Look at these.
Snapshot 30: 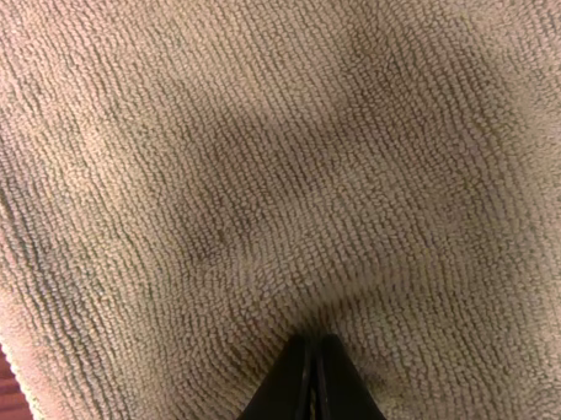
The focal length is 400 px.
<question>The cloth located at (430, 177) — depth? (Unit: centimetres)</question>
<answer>8.9 centimeters</answer>
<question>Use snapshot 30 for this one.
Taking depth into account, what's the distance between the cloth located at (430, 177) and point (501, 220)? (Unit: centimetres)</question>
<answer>1.8 centimeters</answer>
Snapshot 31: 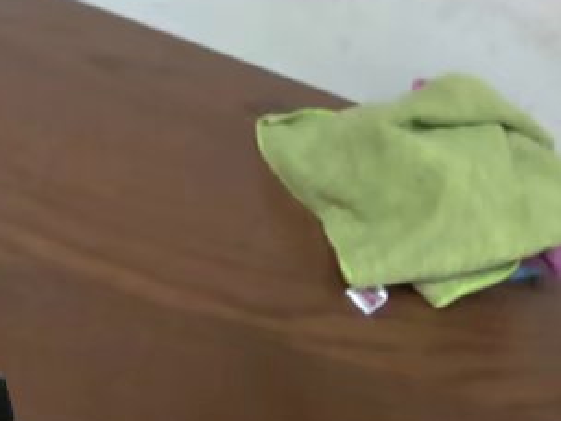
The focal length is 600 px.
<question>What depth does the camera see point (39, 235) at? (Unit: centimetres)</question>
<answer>33.6 centimeters</answer>
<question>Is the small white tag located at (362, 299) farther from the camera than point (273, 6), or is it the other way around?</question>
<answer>point (273, 6)</answer>
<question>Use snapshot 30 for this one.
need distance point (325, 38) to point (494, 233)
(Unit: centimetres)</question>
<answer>5.9 centimeters</answer>
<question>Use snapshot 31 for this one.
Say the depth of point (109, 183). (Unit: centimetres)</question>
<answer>39.1 centimeters</answer>
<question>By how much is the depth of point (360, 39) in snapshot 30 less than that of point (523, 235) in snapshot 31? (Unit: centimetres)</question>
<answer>31.8 centimeters</answer>
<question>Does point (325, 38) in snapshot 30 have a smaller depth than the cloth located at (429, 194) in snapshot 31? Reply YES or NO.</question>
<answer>YES</answer>
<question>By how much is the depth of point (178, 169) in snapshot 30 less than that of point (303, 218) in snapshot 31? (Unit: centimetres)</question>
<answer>33.4 centimeters</answer>
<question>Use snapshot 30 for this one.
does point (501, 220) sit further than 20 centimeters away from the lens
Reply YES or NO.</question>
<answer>NO</answer>
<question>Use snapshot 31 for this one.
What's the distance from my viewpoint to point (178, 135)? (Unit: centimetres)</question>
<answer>46.4 centimeters</answer>
